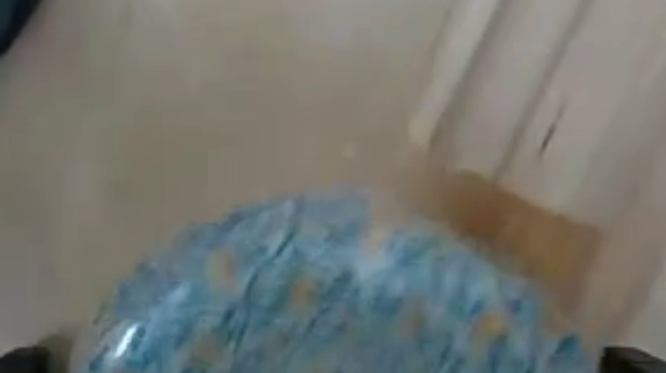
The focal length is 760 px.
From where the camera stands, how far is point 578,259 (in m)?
0.116

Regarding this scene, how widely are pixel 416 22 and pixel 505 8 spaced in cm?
1.3

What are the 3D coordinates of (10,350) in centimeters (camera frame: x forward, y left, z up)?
(10.1, 4.5, -2.3)

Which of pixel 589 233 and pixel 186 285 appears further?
pixel 589 233

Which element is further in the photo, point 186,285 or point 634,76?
point 634,76

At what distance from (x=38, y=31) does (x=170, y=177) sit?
25 mm

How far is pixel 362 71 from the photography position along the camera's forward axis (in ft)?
0.346

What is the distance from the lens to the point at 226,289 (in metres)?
0.078

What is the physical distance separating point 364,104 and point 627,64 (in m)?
0.038

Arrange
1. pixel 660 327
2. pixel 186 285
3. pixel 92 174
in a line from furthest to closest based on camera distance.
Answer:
pixel 660 327 → pixel 92 174 → pixel 186 285

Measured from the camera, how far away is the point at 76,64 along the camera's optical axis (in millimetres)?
98

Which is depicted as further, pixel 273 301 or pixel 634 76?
pixel 634 76

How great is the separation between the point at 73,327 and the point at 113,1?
1.75 inches

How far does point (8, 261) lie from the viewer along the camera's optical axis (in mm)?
99

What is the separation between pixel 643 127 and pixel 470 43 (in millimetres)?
29

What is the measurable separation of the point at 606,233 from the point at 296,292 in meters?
0.058

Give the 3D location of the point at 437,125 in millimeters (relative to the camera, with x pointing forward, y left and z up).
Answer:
(109, -14, 8)

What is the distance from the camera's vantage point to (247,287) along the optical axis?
3.09 inches

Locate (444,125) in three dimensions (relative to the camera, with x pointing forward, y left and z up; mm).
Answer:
(109, -15, 8)

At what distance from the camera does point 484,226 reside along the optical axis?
0.368ft

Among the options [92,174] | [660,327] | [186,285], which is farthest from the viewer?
[660,327]

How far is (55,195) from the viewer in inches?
3.92

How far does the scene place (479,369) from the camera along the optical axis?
0.082 meters
